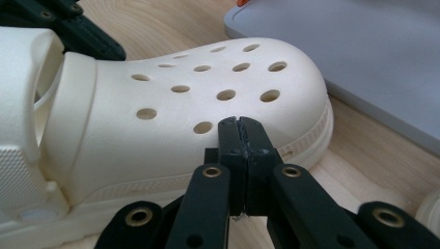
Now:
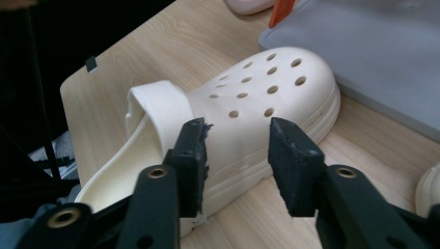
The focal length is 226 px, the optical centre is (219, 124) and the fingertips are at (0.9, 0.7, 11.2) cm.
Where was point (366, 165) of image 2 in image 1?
[349, 181]
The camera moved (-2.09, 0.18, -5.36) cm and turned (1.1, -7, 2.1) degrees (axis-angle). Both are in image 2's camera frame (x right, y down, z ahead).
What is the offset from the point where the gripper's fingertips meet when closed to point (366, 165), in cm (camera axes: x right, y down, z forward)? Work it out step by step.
Match in image 1: (349, 181)
Lens distortion: small
Without the rotation = (349, 181) rotated by (-1.1, 7, -2.1) degrees = (392, 185)
Disparity in x = 392 - 366 = 26 px
Pixels from centre = 392 - 219 = 173 px
Depth = (focal length × move right - pixels from centre × move ahead) / disparity = (226 × (-2.09) - 173 × (-5.36)) / 26 = (-472.34 - (-927.28)) / 26 = 454.94 / 26 = 17.5 cm
Right of the camera = (x - centre x) × depth / focal length = (366 - 219) × 17.5 / 226 = 11.4 cm
Down from the camera = (y - centre y) × depth / focal length = (165 - 124) × 17.5 / 226 = 3.2 cm
From the fingertips = (right, down, depth) - fingertips = (11.4, 3.2, 17.5) - (0.9, 0.7, 11.2) = (10.5, 2.5, 6.3) cm
Would the fingertips close on that exact spot? no
